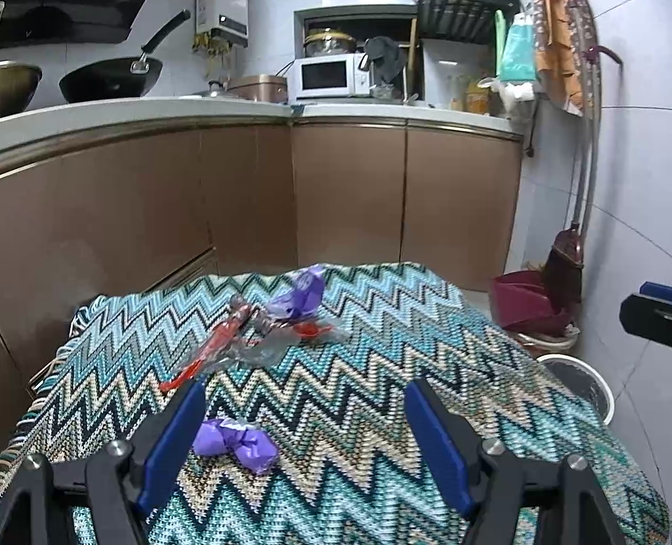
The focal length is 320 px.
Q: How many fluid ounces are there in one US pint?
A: There are 16 US fluid ounces in one US pint.
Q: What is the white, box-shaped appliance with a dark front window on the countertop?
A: A microwave oven
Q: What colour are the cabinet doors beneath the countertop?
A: Brown
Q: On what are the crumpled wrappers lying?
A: A zigzag-patterned cloth
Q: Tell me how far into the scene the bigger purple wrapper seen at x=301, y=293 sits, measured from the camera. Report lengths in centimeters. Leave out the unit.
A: 36.1
